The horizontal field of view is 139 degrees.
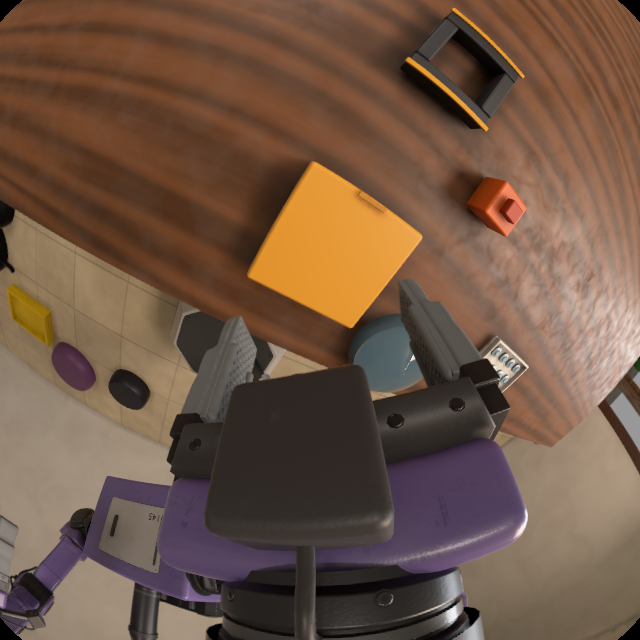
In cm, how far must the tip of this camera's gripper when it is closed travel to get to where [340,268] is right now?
10.9

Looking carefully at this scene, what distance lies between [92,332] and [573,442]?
4225 mm

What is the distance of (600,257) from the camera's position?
0.903 ft

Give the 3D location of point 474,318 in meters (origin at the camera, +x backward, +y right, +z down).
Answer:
(-0.334, 0.221, -0.002)

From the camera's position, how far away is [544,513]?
1451 mm

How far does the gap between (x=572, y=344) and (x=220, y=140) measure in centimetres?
71.6

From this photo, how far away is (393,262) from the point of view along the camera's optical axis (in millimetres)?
253

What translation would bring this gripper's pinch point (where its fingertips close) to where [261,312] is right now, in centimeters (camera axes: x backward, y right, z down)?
(-15.5, -7.2, -0.7)

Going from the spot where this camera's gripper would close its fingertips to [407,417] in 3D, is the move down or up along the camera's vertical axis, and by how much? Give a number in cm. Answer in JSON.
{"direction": "down", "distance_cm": 2.8}

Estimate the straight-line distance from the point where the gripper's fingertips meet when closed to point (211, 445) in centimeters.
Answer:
10.3

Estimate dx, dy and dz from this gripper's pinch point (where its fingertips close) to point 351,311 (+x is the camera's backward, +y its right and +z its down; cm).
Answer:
(-12.4, 3.2, -0.7)

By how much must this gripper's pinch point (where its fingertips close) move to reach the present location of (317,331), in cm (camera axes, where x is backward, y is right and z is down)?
(-17.4, -0.5, 1.6)

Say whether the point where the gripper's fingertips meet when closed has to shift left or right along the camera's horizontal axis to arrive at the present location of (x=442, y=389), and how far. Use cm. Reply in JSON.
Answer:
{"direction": "right", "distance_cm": 3.4}

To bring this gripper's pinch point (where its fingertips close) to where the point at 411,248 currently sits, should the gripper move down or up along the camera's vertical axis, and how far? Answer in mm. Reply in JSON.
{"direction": "up", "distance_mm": 69}

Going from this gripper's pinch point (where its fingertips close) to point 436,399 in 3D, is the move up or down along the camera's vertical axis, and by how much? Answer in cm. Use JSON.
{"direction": "down", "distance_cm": 2.4}

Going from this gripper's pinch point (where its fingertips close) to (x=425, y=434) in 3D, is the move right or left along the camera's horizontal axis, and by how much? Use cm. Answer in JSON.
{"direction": "right", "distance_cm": 2.5}

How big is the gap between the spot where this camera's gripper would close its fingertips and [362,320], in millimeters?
176

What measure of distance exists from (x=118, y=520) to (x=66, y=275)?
1411mm

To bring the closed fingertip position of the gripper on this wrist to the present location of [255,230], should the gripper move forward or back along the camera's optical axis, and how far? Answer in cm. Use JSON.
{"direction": "forward", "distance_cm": 9.9}

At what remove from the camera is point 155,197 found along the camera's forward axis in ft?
0.738
